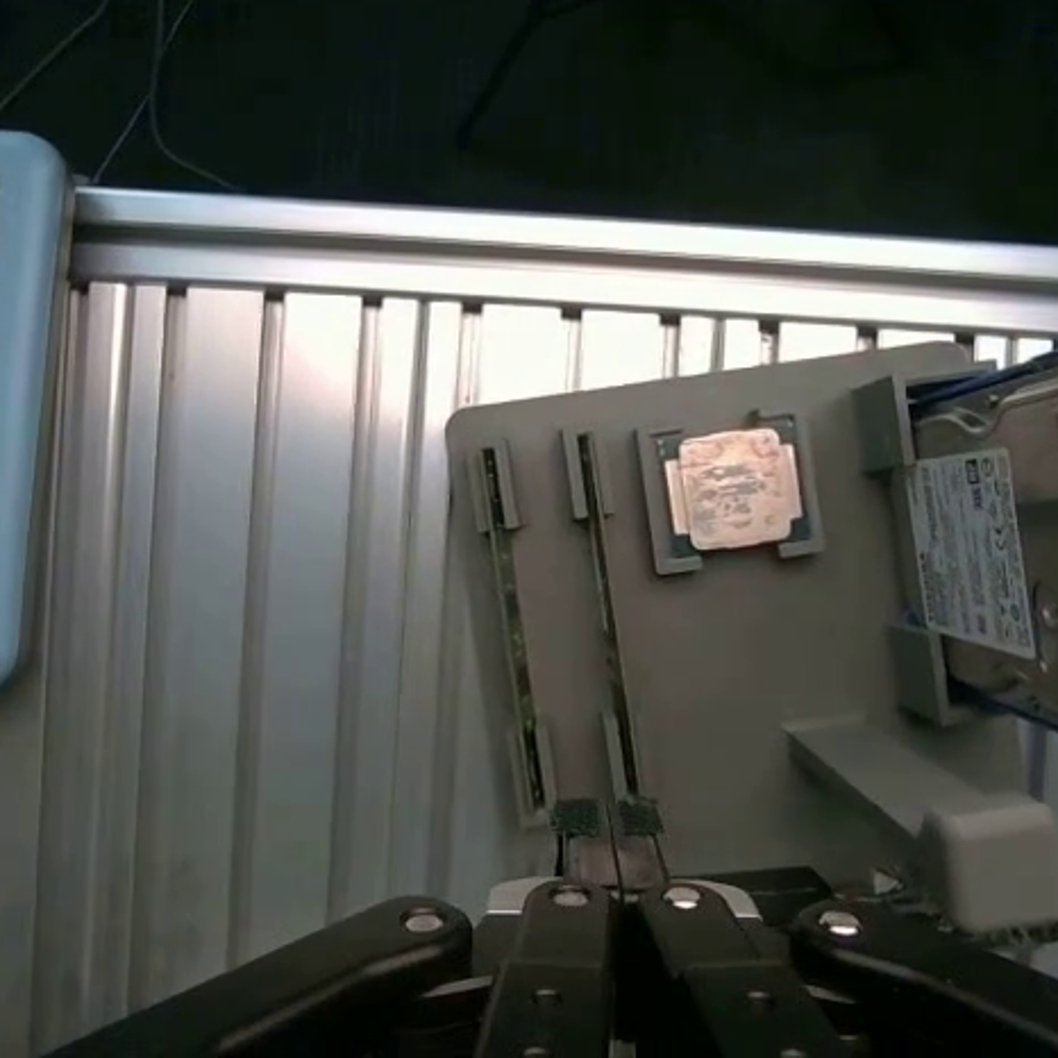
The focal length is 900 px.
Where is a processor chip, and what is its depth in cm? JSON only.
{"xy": [739, 473], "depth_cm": 33.6}
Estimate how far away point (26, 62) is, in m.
1.191
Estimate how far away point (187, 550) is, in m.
0.358
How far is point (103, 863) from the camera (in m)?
0.358
